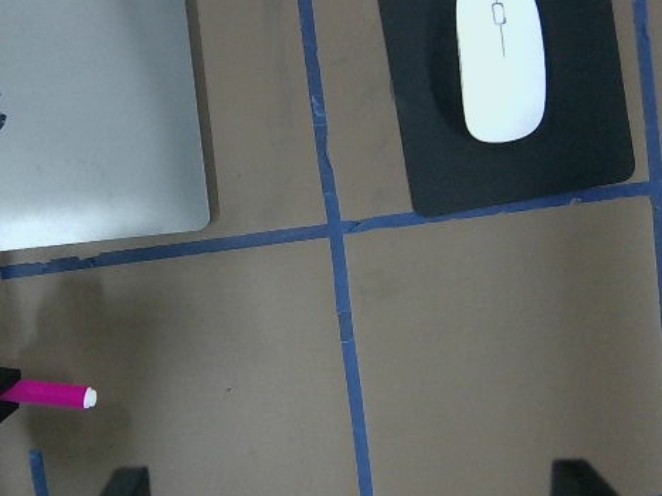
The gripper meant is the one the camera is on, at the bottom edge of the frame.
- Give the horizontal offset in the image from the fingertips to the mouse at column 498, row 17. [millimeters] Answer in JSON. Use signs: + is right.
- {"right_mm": 124}
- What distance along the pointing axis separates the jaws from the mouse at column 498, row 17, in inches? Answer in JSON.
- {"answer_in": 12.3}
